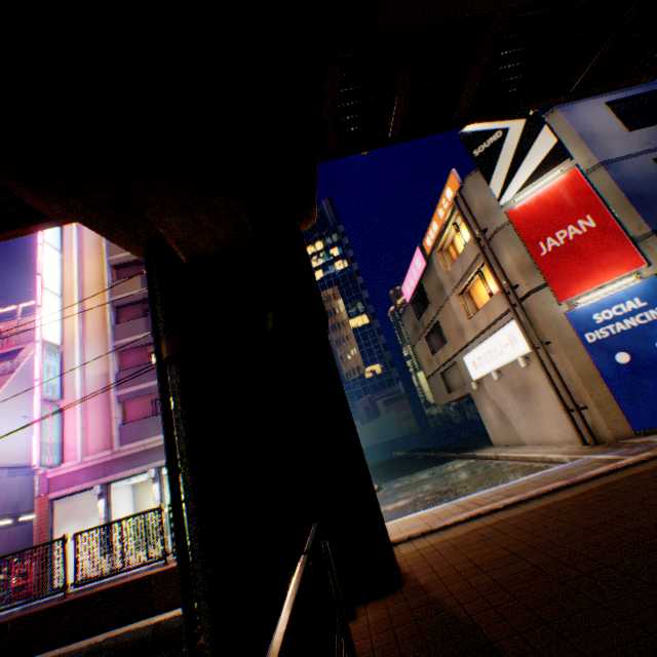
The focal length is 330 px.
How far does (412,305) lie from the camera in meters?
26.8

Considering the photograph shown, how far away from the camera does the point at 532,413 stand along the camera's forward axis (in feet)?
48.6

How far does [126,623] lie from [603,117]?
68.6ft

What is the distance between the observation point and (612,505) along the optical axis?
5.47m

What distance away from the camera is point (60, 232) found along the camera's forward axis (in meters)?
22.7

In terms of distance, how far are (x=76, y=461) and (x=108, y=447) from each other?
1.66 metres

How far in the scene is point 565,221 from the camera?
39.6 feet

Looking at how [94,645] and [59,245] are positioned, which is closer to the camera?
[94,645]

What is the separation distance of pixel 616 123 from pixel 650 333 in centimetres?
796

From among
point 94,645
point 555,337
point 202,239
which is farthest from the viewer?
point 555,337

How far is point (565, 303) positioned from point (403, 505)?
9532 millimetres

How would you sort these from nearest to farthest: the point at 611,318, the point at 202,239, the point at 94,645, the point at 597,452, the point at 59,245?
the point at 202,239 → the point at 94,645 → the point at 597,452 → the point at 611,318 → the point at 59,245

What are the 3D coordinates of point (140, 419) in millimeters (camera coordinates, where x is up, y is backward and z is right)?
(-5116, -18500, -10609)

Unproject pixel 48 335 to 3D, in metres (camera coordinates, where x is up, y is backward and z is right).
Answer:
(-0.39, -19.19, -16.34)

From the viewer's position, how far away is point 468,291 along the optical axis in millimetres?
18438

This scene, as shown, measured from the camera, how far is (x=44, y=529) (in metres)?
16.8

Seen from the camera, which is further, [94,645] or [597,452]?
[597,452]

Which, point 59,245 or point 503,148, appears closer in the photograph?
point 503,148

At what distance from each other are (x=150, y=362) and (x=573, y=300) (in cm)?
2127

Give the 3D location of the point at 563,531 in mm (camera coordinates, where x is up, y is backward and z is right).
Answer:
(-3141, -5090, 3634)

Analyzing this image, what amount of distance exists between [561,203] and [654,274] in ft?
12.6

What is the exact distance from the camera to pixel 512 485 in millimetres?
9383

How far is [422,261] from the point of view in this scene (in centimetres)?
2150
